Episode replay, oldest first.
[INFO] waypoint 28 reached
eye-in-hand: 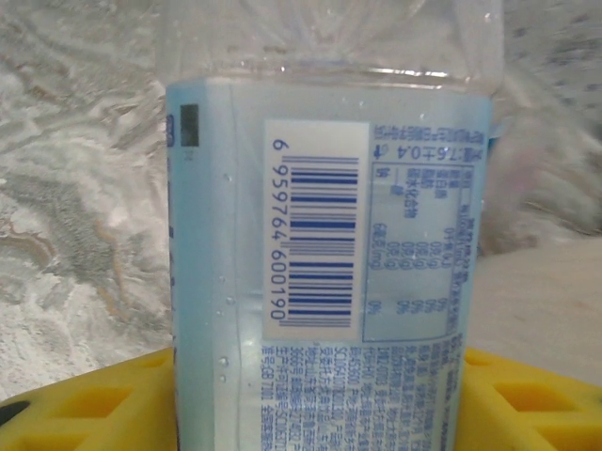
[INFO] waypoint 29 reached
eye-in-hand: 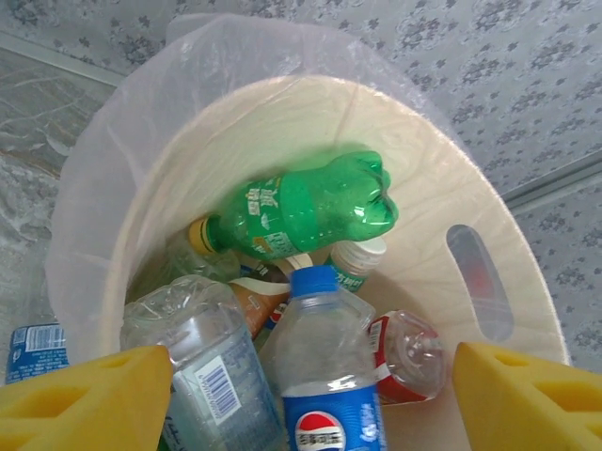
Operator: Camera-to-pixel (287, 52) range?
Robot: It's roughly 16.5 centimeters from the lens.
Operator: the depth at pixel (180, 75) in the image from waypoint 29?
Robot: Estimated at 12.6 centimeters.
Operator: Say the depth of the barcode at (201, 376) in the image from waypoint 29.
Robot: Estimated at 17.4 centimeters.
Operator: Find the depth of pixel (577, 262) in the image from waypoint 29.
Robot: That's 70.0 centimeters.
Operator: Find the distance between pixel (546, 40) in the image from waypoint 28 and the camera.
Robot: Estimated at 39.9 centimeters.
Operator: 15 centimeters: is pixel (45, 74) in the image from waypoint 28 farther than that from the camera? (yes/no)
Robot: Yes
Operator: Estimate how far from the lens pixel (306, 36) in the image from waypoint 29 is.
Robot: Depth: 17.5 centimeters.
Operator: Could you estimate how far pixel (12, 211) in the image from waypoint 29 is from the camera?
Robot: It's 35.6 centimeters away.
